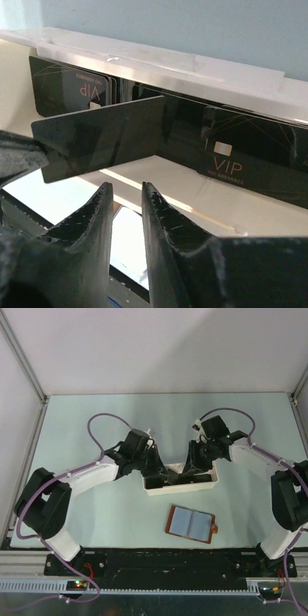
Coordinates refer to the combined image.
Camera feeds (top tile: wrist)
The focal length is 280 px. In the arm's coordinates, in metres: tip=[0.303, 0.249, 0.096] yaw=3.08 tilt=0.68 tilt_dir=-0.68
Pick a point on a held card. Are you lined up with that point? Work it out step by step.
Held card: pixel (104, 138)
Spot straight below the gripper: (180, 139)
Error right in the picture ≈ -0.038 m
Error up in the picture ≈ 0.008 m
Picture right, in the arm's axes = (cos(yaw), sin(yaw)) = (cos(3.08), sin(3.08)) = (-0.998, 0.062)
Picture up, in the arm's axes = (-sin(yaw), cos(yaw)) = (-0.062, -0.998)
Move = error right · picture right + error up · picture up = -0.038 · (-0.998, 0.062) + 0.008 · (-0.062, -0.998) = (0.037, -0.010) m
Target = tip + move = (0.303, 0.249) + (0.037, -0.010) = (0.340, 0.239) m
Length of the move = √(0.037² + (-0.010)²) = 0.038 m
Lined up (within 0.02 m)? 0.038 ≥ 0.02, so no
